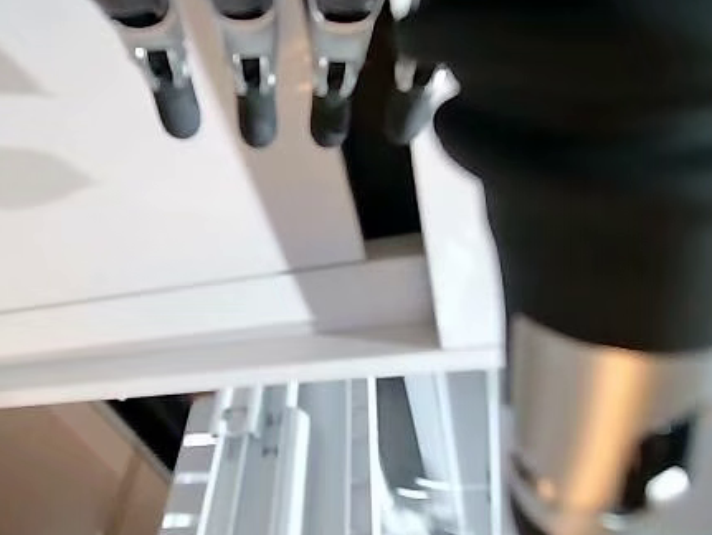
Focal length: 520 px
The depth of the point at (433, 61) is 0.064 m.
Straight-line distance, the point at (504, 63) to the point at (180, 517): 0.346 m.
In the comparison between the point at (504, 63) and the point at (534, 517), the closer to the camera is the point at (504, 63).
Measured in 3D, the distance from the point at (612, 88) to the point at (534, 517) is 0.076 m.
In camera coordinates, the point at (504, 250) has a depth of 0.071 m.
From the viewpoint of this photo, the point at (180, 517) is 0.320 m away.
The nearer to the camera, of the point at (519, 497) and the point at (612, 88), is the point at (612, 88).
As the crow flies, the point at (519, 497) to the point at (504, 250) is 0.052 m.
